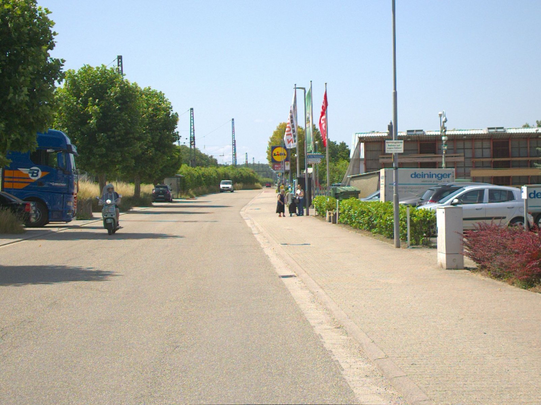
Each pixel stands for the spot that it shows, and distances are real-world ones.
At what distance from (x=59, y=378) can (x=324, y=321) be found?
4574mm

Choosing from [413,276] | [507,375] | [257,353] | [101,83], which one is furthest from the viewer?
[101,83]

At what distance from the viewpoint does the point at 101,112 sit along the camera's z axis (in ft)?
232

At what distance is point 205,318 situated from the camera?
13.4 m

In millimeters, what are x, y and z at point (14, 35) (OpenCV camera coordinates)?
(-7977, -5174, 36121)

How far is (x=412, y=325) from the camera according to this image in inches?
484

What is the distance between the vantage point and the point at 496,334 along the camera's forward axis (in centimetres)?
1143

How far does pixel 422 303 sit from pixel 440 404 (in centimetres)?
687

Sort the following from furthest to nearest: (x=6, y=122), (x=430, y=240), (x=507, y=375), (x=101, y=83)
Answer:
(x=101, y=83)
(x=6, y=122)
(x=430, y=240)
(x=507, y=375)

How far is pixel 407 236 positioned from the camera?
27927 millimetres

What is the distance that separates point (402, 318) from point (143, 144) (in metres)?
59.0

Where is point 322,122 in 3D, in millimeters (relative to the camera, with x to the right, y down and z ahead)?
(3295, -5109, 74181)

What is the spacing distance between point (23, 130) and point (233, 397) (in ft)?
98.1

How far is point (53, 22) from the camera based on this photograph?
36.9 metres

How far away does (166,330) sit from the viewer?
12.2m

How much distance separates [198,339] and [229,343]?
0.46 m

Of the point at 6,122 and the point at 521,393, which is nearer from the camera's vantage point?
the point at 521,393

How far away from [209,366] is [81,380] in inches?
47.2

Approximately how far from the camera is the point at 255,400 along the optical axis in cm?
821

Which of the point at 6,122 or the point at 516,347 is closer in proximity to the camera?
the point at 516,347

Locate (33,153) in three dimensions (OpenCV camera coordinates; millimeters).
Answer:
(-8959, -1832, 43787)

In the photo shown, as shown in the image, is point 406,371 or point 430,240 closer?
point 406,371

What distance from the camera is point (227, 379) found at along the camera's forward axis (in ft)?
29.9
